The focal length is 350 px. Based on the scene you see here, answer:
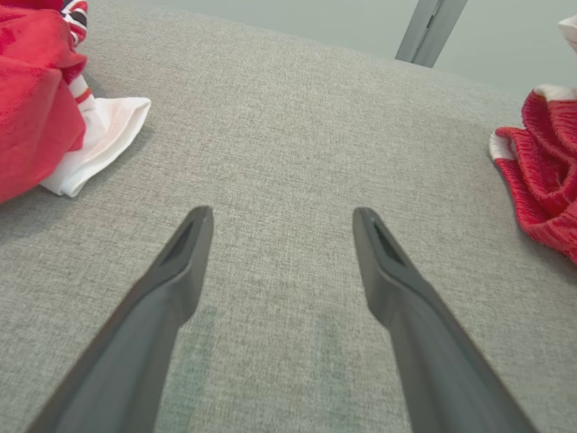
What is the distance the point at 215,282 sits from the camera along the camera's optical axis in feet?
0.468

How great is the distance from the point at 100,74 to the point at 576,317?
29.9cm

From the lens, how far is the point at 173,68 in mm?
238

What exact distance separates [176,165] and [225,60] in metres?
0.126

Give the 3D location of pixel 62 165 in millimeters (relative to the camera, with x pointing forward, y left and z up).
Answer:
(148, 100, 23)

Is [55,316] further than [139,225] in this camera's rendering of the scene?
No

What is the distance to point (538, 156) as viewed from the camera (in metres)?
0.206

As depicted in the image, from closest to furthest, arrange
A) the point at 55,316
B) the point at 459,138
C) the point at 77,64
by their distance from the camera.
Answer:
1. the point at 55,316
2. the point at 77,64
3. the point at 459,138

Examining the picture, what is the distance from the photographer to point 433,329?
0.067m

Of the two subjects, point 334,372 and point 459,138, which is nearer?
point 334,372

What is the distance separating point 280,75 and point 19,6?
0.540 ft

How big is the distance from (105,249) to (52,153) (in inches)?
1.73

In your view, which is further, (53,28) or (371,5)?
(371,5)

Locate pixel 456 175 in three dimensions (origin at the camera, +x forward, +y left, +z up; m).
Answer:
(0.219, -0.103, 0.026)

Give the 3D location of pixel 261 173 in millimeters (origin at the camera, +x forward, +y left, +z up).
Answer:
(185, 14, 23)

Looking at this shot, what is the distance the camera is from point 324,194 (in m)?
0.185

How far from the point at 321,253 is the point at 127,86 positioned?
16.3cm

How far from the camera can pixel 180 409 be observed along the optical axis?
0.115 meters

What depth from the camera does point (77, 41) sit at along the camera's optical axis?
15.9cm

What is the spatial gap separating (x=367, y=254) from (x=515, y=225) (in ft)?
0.498

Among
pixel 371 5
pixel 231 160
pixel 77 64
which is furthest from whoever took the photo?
pixel 371 5

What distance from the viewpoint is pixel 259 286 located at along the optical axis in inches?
5.73

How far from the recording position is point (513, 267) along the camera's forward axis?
179 millimetres
